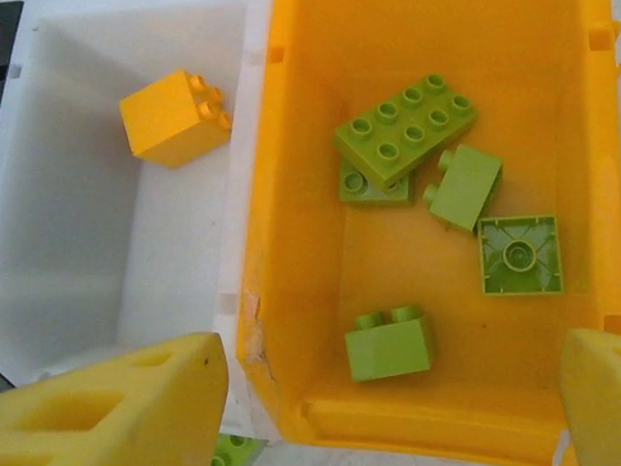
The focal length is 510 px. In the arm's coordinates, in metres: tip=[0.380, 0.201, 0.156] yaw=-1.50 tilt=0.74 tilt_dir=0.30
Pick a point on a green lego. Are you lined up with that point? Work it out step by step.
Green lego: at (395, 134)
Where the gripper would land if it went straight down: (455, 325)
Offset right in the picture ≈ -0.018 m
Offset up in the picture ≈ 0.080 m
Picture right, in the arm's axes = (cos(yaw), sin(yaw)) = (cos(-1.50), sin(-1.50)) = (0.071, -0.997)
Picture up, in the arm's axes = (-sin(yaw), cos(yaw)) = (0.997, 0.071)
Move = offset right × picture right + offset up × picture up = -0.018 × (0.071, -0.997) + 0.080 × (0.997, 0.071) = (0.078, 0.024) m
Goal = tip + move = (0.380, 0.201) + (0.078, 0.024) = (0.458, 0.225) m
Distance to move = √(0.078² + 0.024²) = 0.082 m
Lined up (within 0.02 m)? 0.082 ≥ 0.02, so no
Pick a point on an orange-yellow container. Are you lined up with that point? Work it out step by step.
Orange-yellow container: at (518, 31)
Where the gripper would land if it went straight down: (455, 325)
Offset right in the picture ≈ 0.035 m
Offset up in the picture ≈ 0.114 m
Picture right, in the arm's axes = (cos(yaw), sin(yaw)) = (cos(-1.50), sin(-1.50)) = (0.071, -0.997)
Picture up, in the arm's axes = (-sin(yaw), cos(yaw)) = (0.997, 0.071)
Move = offset right × picture right + offset up × picture up = 0.035 × (0.071, -0.997) + 0.114 × (0.997, 0.071) = (0.116, -0.027) m
Goal = tip + move = (0.380, 0.201) + (0.116, -0.027) = (0.496, 0.174) m
Distance to move = √(0.116² + (-0.027)²) = 0.119 m
Lined up (within 0.02 m)? 0.119 ≥ 0.02, so no
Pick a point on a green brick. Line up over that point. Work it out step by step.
Green brick: at (472, 172)
Where the gripper would land if it went straight down: (455, 325)
Offset right in the picture ≈ 0.013 m
Offset up in the picture ≈ 0.061 m
Picture right, in the arm's axes = (cos(yaw), sin(yaw)) = (cos(-1.50), sin(-1.50)) = (0.071, -0.997)
Picture up, in the arm's axes = (-sin(yaw), cos(yaw)) = (0.997, 0.071)
Move = offset right × picture right + offset up × picture up = 0.013 × (0.071, -0.997) + 0.061 × (0.997, 0.071) = (0.062, -0.009) m
Goal = tip + move = (0.380, 0.201) + (0.062, -0.009) = (0.442, 0.192) m
Distance to move = √(0.062² + (-0.009)²) = 0.063 m
Already lined up (within 0.02 m)? 0.063 ≥ 0.02, so no
